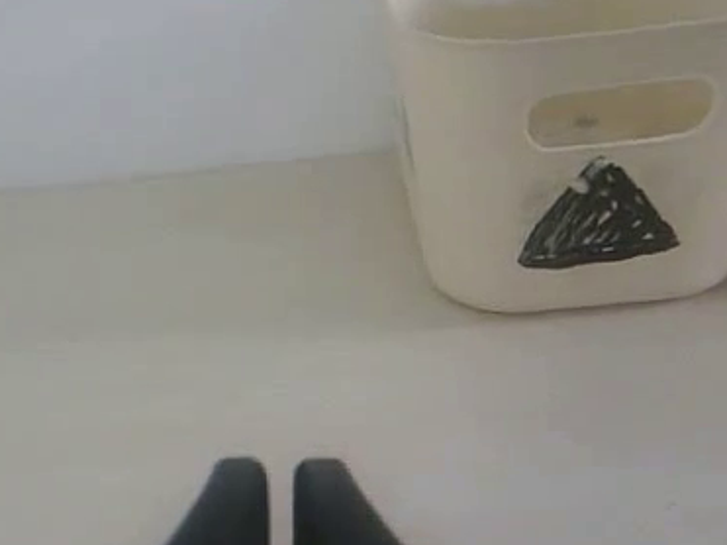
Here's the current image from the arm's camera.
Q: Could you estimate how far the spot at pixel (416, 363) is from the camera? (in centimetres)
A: 43.9 cm
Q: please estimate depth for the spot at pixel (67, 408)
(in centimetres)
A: 42.6 cm
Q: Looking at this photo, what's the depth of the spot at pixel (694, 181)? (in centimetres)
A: 43.3 cm
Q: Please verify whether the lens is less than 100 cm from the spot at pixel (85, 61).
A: yes
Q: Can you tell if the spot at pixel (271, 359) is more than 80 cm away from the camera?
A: no
